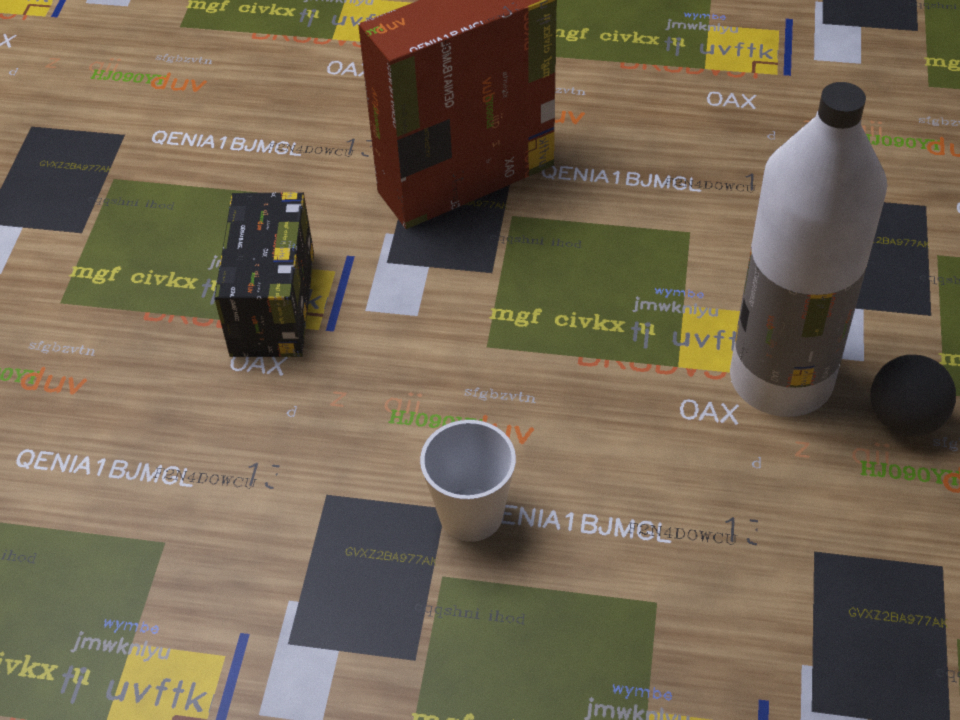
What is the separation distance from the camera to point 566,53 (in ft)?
4.952

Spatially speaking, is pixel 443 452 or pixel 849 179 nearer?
pixel 849 179

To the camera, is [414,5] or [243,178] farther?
[243,178]

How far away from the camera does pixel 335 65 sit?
4.946 feet

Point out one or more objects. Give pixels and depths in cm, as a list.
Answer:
- box [265, 275]: 122.3 cm
- bottle [808, 258]: 106.7 cm

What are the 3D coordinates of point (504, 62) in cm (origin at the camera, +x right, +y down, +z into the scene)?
(2.1, -25.9, 127.3)

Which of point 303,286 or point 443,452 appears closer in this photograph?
point 443,452

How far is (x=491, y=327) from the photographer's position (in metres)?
1.285

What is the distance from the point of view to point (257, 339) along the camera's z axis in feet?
4.107

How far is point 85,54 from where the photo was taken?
5.017ft

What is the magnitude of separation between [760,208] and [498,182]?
35.8cm

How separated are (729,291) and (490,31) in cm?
31.1

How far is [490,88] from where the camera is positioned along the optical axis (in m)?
1.287

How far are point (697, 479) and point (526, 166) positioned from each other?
14.61 inches

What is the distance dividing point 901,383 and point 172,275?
64.5cm

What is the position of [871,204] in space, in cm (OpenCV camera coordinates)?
(27.7, -11.0, 103.8)

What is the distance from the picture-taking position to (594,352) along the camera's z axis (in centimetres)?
126.5

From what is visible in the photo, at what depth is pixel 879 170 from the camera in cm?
104.4
